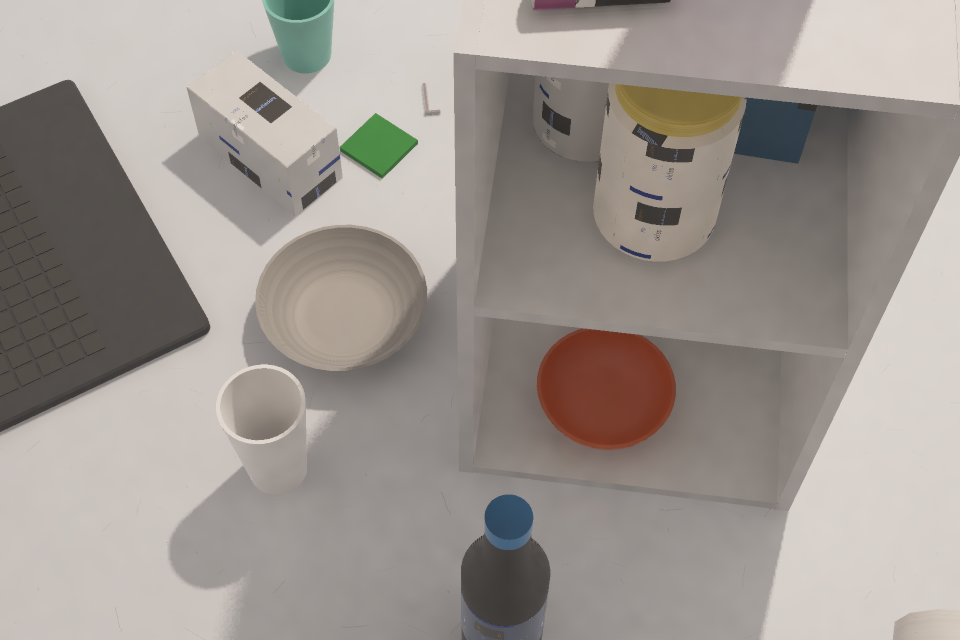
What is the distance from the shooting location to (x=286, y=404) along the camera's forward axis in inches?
43.46

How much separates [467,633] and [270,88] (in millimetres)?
515

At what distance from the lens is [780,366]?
1.19 m

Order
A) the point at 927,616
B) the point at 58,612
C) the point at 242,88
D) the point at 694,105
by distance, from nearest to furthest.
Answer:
the point at 694,105
the point at 927,616
the point at 58,612
the point at 242,88

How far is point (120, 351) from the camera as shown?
119.2 centimetres

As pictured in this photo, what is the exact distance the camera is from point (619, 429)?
115.5 centimetres

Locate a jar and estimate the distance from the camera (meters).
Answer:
(663, 168), 0.857 meters

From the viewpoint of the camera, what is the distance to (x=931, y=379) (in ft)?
3.93

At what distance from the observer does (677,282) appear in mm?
942

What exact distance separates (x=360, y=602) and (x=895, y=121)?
1.744 ft

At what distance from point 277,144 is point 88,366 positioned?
24.3 centimetres

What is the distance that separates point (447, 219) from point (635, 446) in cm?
27.4

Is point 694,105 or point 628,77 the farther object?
point 694,105

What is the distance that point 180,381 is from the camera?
3.908 ft

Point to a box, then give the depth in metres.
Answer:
[266,132], 1.232 metres

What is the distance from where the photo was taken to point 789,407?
3.678ft

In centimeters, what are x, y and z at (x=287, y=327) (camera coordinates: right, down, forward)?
(-16.1, 0.6, 120.5)

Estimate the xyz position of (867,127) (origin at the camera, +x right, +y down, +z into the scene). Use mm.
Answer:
(252, -125, 936)

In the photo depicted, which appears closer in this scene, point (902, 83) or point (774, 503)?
point (902, 83)
